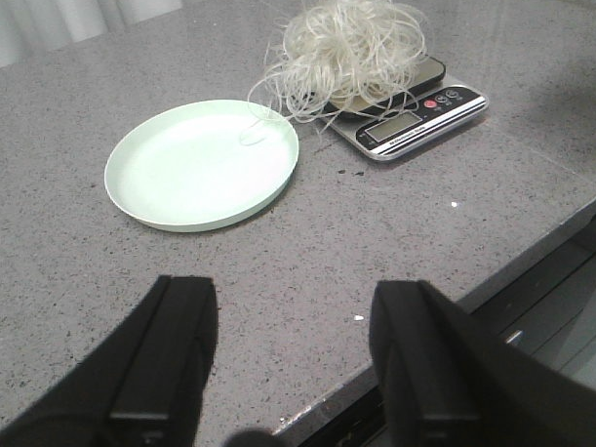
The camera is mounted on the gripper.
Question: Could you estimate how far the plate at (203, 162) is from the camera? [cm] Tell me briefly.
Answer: Relative to the camera, the plate at (203, 162) sits at a depth of 46.5 cm.

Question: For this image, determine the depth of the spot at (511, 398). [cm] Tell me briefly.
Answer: The spot at (511, 398) is at a depth of 7.1 cm.

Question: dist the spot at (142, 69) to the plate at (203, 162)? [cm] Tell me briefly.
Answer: Measured in 3D, the distance from the spot at (142, 69) to the plate at (203, 162) is 23.4 cm.

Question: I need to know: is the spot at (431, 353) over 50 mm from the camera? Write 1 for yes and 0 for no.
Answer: 1

